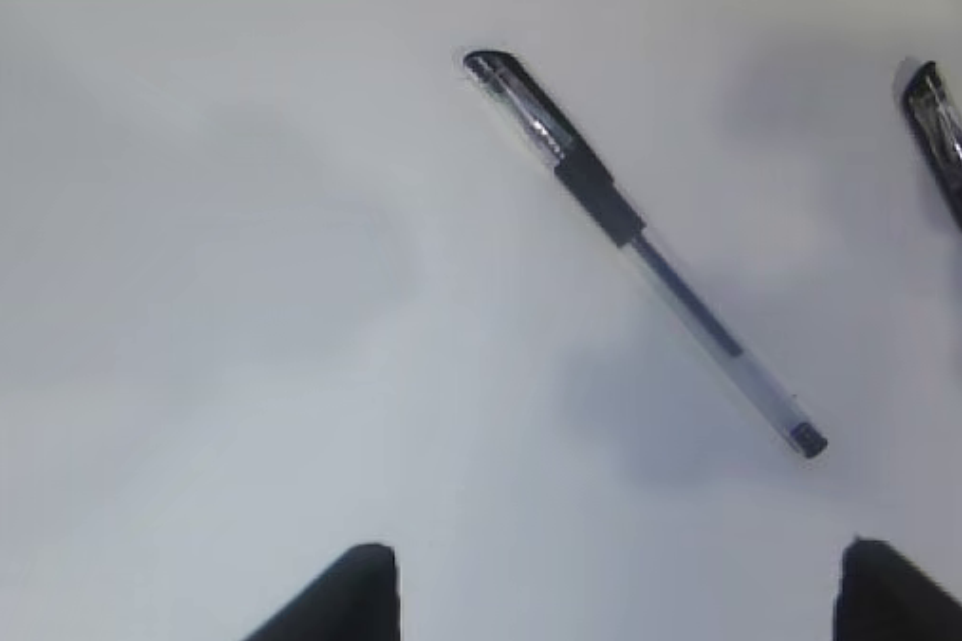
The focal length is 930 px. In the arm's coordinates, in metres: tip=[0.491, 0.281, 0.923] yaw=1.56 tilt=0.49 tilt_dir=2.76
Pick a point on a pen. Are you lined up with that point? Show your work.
Pen: pixel (498, 71)
Where the gripper would land: (514, 518)
Error right in the image ≈ -0.008 m
Error up in the image ≈ 0.124 m
Image right, in the arm's axes = (cos(yaw), sin(yaw)) = (cos(1.56), sin(1.56)) = (0.011, 1.000)
Image up, in the arm's axes = (-sin(yaw), cos(yaw)) = (-1.000, 0.011)
Move = error right × image right + error up × image up = -0.008 × (0.011, 1.000) + 0.124 × (-1.000, 0.011) = (-0.124, -0.007) m
Goal = tip + move = (0.491, 0.281) + (-0.124, -0.007) = (0.367, 0.274) m
Distance to move = √((-0.124)² + (-0.007)²) = 0.124 m
Lined up (within 0.02 m)? 0.124 ≥ 0.02, so no
